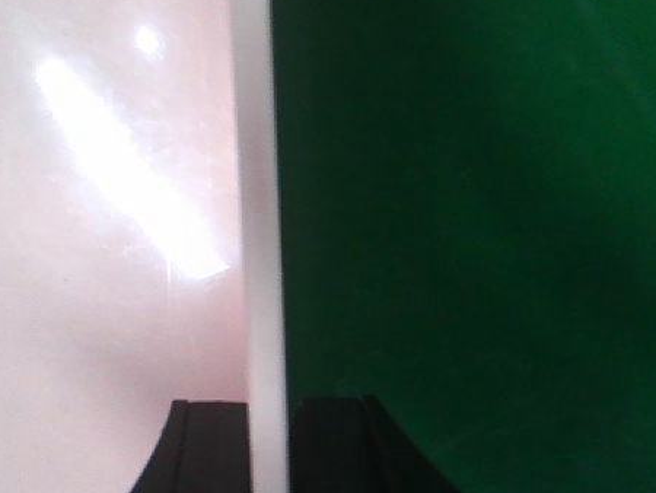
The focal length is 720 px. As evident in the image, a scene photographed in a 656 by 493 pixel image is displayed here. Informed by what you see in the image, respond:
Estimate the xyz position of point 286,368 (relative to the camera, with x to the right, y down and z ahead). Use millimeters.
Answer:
(-13, 38, 223)

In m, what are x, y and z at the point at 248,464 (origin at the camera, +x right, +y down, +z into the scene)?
(-0.010, 0.028, 0.093)

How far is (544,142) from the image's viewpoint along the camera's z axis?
0.23 metres

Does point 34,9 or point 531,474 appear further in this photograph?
point 531,474

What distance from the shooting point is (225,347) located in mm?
214

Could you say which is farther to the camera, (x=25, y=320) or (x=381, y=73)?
(x=381, y=73)

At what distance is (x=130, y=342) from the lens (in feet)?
0.68

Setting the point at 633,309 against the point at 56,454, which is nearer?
the point at 56,454

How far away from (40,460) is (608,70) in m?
0.20

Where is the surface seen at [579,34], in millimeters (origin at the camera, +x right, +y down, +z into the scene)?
(75, -64, 227)

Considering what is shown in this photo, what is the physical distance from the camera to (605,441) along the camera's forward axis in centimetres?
23.3

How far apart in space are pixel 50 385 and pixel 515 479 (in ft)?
0.48

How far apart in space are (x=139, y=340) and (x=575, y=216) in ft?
0.45

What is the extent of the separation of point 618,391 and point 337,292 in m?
0.09

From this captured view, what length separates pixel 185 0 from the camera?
208 mm

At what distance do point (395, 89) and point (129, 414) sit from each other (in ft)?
0.41

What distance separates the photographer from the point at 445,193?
0.23 meters

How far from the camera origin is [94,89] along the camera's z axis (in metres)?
0.20

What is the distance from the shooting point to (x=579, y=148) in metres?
0.23

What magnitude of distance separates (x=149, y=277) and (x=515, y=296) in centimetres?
11.2

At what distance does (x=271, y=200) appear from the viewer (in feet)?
0.67
